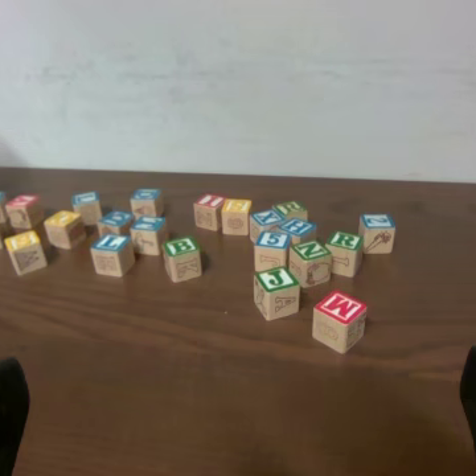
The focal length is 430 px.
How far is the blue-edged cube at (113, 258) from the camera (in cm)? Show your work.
Actual size: about 4.1 cm
Endpoints: (113, 234), (113, 275)
Size in pixels = 275 - 234 = 41 px
Distance from the camera = focal length * actual size / size in pixels = 430 * 4.1 / 41 = 43.0 cm
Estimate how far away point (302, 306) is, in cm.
37.4
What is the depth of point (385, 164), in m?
0.584
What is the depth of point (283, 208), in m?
0.469
